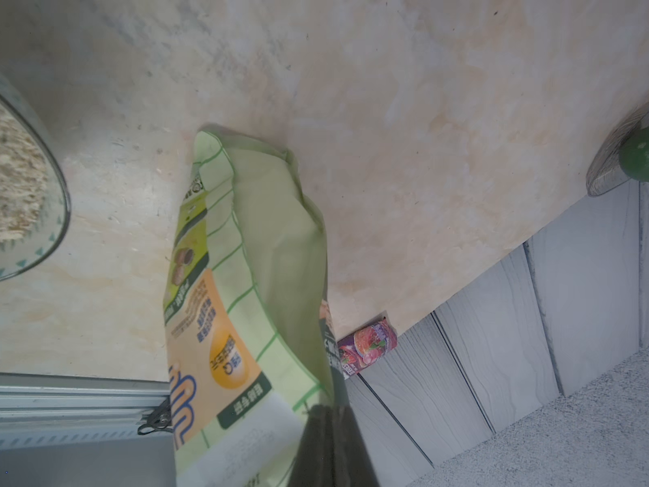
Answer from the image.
> How much greater is the camera distance to the surface at 168,23 than to the pouch at 245,274? (in inches) Number only.
1.3
> Tell me the depth offset from the surface at 264,362 to the surface at 211,144. (in inches) Number only.
3.1
> Tell me which of the surface at 116,216 and the surface at 388,197 sits nearer to the lens.
surface at 116,216
